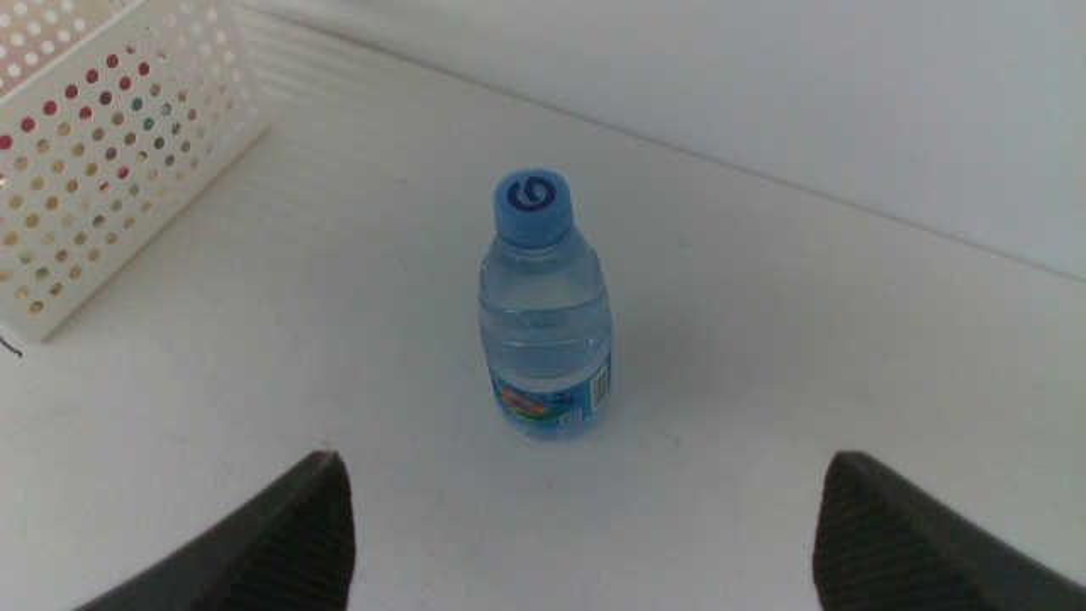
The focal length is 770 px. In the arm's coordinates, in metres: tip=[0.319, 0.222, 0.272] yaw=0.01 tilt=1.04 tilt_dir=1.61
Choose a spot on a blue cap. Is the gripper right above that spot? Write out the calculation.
Blue cap: pixel (533, 209)
Where the gripper would land: below the image
Gap right in the image ≈ -0.015 m
Gap up in the image ≈ 0.160 m
Image right, in the arm's axes = (cos(yaw), sin(yaw)) = (cos(0.01), sin(0.01)) = (1.000, 0.010)
Image up, in the arm's axes = (-sin(yaw), cos(yaw)) = (-0.010, 1.000)
Move = gap right × image right + gap up × image up = -0.015 × (1.000, 0.010) + 0.160 × (-0.010, 1.000) = (-0.017, 0.160) m
Target = tip + move = (0.319, 0.222) + (-0.017, 0.160) = (0.302, 0.382) m
Length of the move = √((-0.017)² + 0.160²) = 0.161 m
Lined up (within 0.02 m)? 0.161 ≥ 0.02, so no
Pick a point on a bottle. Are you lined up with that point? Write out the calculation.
Bottle: pixel (545, 308)
Where the gripper would land: below the image
Gap right in the image ≈ -0.014 m
Gap up in the image ≈ 0.154 m
Image right, in the arm's axes = (cos(yaw), sin(yaw)) = (cos(0.01), sin(0.01)) = (1.000, 0.010)
Image up, in the arm's axes = (-sin(yaw), cos(yaw)) = (-0.010, 1.000)
Move = gap right × image right + gap up × image up = -0.014 × (1.000, 0.010) + 0.154 × (-0.010, 1.000) = (-0.016, 0.154) m
Target = tip + move = (0.319, 0.222) + (-0.016, 0.154) = (0.303, 0.376) m
Length of the move = √((-0.016)² + 0.154²) = 0.155 m
Lined up (within 0.02 m)? 0.155 ≥ 0.02, so no
